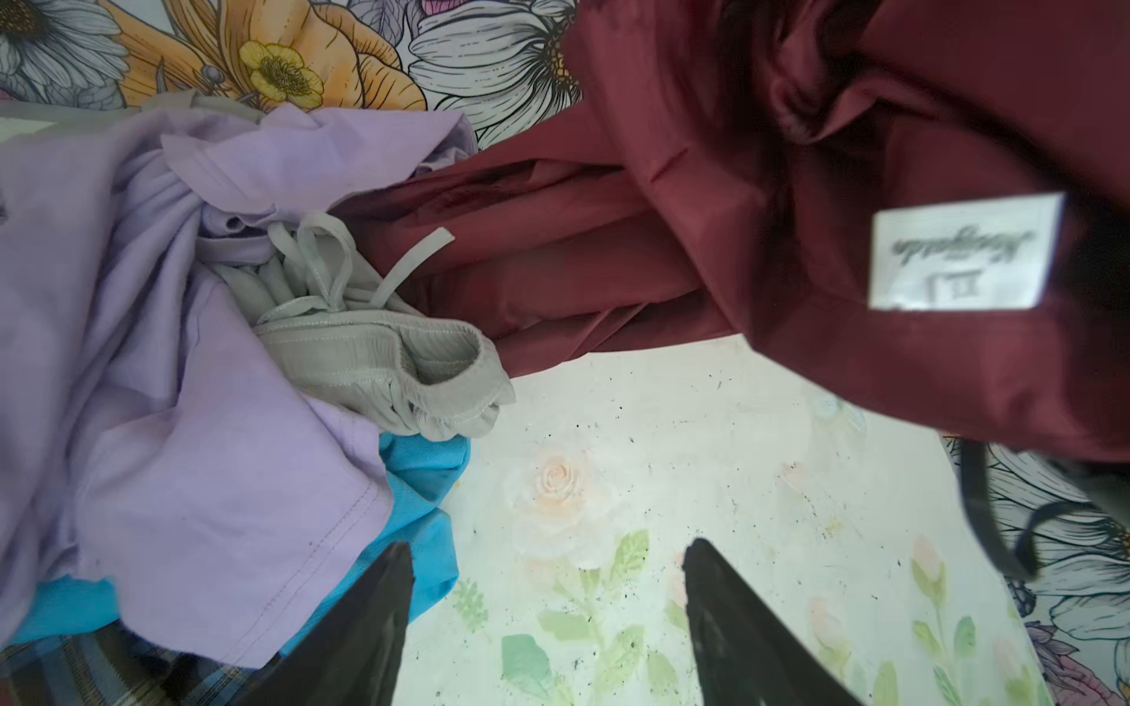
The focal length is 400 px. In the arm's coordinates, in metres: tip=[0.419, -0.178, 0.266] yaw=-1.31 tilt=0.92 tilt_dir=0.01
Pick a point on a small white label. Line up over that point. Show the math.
Small white label: pixel (963, 256)
Spot straight below the gripper: (456, 543)
Offset right in the picture ≈ 0.072 m
Offset up in the picture ≈ 0.057 m
Picture right, in the arm's axes = (cos(yaw), sin(yaw)) = (cos(-1.31), sin(-1.31)) = (0.258, -0.966)
Picture up, in the arm's axes = (-sin(yaw), cos(yaw)) = (0.966, 0.258)
Move = offset right · picture right + offset up · picture up = 0.072 · (0.258, -0.966) + 0.057 · (0.966, 0.258) = (0.074, -0.055) m
Target = tip + move = (0.419, -0.178) + (0.074, -0.055) = (0.493, -0.233) m
Length of the move = √(0.074² + (-0.055)²) = 0.092 m
Lined up before the move (within 0.02 m)? 0.092 ≥ 0.02, so no
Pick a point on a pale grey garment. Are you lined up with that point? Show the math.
Pale grey garment: pixel (308, 312)
Spot straight below the gripper: (456, 543)
Offset right in the picture ≈ -0.097 m
Offset up in the picture ≈ 0.111 m
Picture right, in the arm's axes = (cos(yaw), sin(yaw)) = (cos(-1.31), sin(-1.31)) = (0.258, -0.966)
Picture up, in the arm's axes = (-sin(yaw), cos(yaw)) = (0.966, 0.258)
Move = offset right · picture right + offset up · picture up = -0.097 · (0.258, -0.966) + 0.111 · (0.966, 0.258) = (0.082, 0.122) m
Target = tip + move = (0.419, -0.178) + (0.082, 0.122) = (0.501, -0.056) m
Length of the move = √(0.082² + 0.122²) = 0.147 m
Lined up (within 0.02 m)? 0.147 ≥ 0.02, so no
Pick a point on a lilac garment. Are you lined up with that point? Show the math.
Lilac garment: pixel (202, 486)
Spot straight below the gripper: (456, 543)
Offset right in the picture ≈ -0.114 m
Offset up in the picture ≈ 0.024 m
Picture right, in the arm's axes = (cos(yaw), sin(yaw)) = (cos(-1.31), sin(-1.31)) = (0.258, -0.966)
Picture up, in the arm's axes = (-sin(yaw), cos(yaw)) = (0.966, 0.258)
Move = offset right · picture right + offset up · picture up = -0.114 · (0.258, -0.966) + 0.024 · (0.966, 0.258) = (-0.006, 0.116) m
Target = tip + move = (0.419, -0.178) + (-0.006, 0.116) = (0.413, -0.062) m
Length of the move = √((-0.006)² + 0.116²) = 0.116 m
Lined up (within 0.02 m)? 0.116 ≥ 0.02, so no
